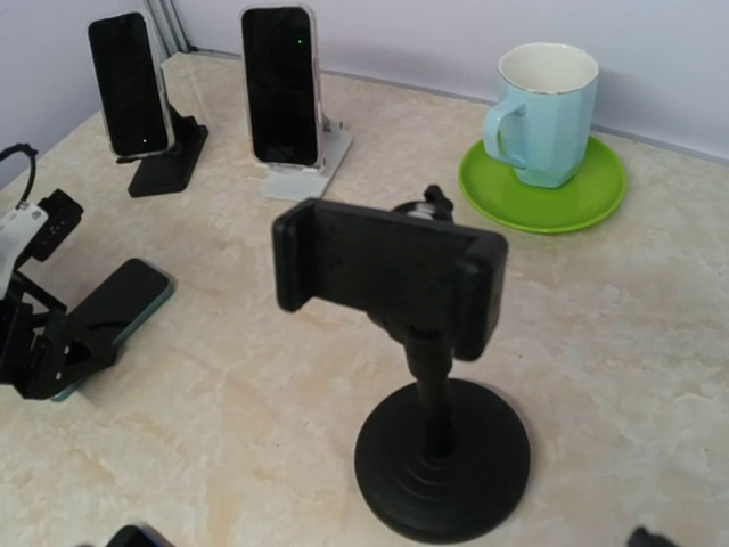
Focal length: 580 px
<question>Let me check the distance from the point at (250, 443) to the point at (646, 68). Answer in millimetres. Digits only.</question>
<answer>494</answer>
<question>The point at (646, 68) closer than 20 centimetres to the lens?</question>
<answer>no</answer>
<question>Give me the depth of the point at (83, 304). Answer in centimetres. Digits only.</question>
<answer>50</answer>
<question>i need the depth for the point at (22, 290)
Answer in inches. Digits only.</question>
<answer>16</answer>
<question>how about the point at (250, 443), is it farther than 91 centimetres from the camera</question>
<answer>no</answer>
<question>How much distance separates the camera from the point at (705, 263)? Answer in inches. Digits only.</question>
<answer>17</answer>
